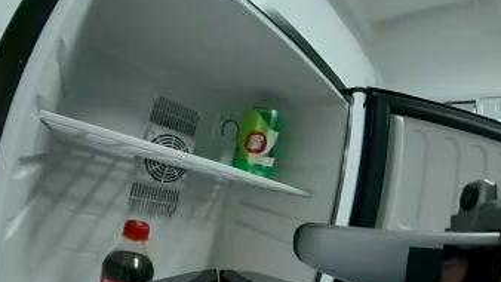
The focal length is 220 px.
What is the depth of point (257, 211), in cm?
41.2
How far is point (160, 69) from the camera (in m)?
0.339
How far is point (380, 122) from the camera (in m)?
0.288
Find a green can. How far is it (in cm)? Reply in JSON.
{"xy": [260, 129], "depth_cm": 32.4}
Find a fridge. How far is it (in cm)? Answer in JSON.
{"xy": [128, 66], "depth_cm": 32.3}
